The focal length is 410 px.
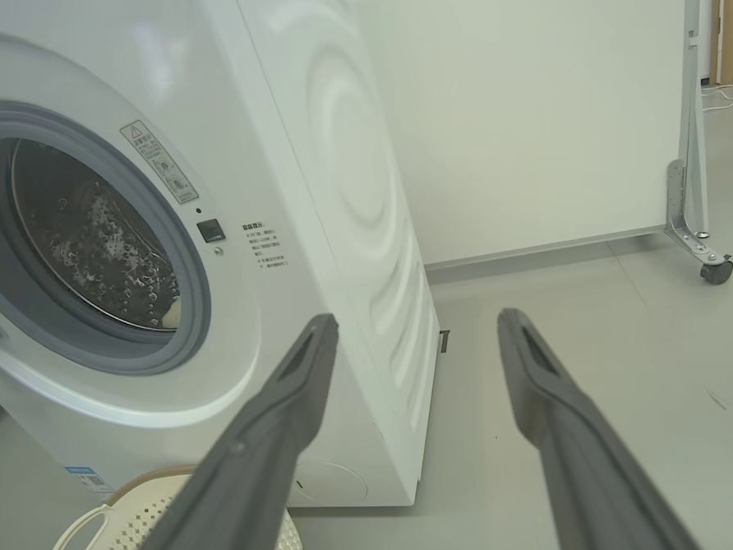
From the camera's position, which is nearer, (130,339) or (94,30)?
(94,30)

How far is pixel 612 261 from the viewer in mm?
942

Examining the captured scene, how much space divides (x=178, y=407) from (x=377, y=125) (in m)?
0.477

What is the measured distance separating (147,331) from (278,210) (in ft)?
1.190

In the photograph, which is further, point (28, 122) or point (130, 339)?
point (130, 339)

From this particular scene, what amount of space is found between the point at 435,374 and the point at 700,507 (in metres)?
0.454

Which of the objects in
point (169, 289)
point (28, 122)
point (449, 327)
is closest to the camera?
point (28, 122)

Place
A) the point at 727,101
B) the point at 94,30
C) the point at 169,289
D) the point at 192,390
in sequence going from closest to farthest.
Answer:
1. the point at 94,30
2. the point at 192,390
3. the point at 169,289
4. the point at 727,101

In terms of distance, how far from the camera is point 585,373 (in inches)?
26.39

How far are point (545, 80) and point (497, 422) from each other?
0.683m

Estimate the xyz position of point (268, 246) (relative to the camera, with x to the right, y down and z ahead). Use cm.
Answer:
(-8.6, -2.6, 37.4)

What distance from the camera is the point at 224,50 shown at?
0.987ft

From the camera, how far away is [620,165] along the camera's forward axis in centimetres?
84.2

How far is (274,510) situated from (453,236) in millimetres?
972

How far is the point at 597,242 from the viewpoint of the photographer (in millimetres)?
1024

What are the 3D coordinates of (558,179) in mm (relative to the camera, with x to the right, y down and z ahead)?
(440, -220, 883)

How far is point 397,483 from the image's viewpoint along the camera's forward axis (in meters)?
0.521

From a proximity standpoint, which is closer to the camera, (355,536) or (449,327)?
(355,536)

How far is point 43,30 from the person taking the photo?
0.322 metres

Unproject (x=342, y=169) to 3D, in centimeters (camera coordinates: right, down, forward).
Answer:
(-2.7, -12.0, 46.7)

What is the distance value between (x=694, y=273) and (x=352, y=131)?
0.815m

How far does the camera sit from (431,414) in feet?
2.321

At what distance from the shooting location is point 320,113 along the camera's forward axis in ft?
1.407
